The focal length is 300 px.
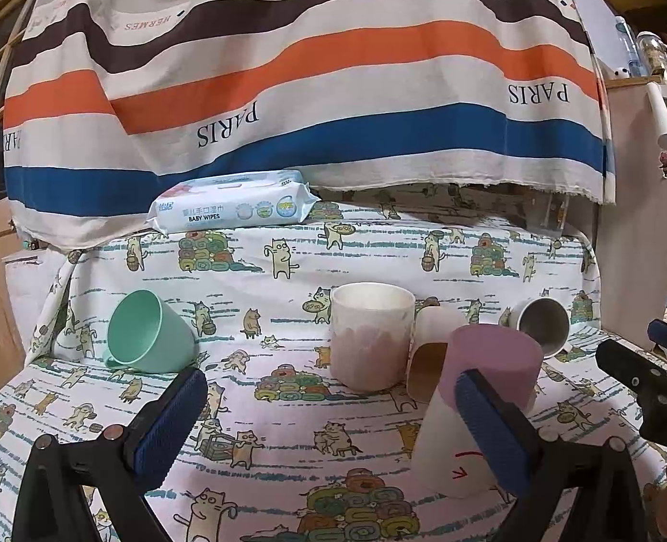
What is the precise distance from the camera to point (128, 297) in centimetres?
28.7

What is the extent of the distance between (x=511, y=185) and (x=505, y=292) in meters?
0.270

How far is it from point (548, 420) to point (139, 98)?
61.6 cm

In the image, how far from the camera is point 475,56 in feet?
0.957

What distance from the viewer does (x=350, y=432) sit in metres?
0.220

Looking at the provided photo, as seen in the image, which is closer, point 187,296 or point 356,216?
point 187,296

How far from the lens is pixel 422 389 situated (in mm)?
255

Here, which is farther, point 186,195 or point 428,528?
point 186,195

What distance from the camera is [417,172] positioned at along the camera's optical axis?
0.385 metres

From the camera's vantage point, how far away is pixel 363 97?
1.162 feet

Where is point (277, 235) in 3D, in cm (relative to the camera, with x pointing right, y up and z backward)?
(-6.6, 4.3, -34.5)

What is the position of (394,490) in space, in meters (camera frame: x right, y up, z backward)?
(0.043, -0.150, -0.158)

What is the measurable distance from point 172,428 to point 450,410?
14.3 centimetres

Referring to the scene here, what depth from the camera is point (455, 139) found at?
1.087 feet

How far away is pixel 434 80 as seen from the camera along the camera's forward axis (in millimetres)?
323

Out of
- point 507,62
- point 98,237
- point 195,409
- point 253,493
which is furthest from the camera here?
point 507,62

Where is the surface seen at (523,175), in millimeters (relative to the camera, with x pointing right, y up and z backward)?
(314, 162, -398)

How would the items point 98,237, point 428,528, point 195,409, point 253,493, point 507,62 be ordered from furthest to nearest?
point 507,62, point 98,237, point 253,493, point 428,528, point 195,409

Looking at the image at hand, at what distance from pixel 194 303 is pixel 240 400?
15.6cm

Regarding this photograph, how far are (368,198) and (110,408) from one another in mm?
487

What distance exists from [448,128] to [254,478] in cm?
42.8

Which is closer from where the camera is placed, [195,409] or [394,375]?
[195,409]

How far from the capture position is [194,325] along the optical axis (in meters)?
0.355
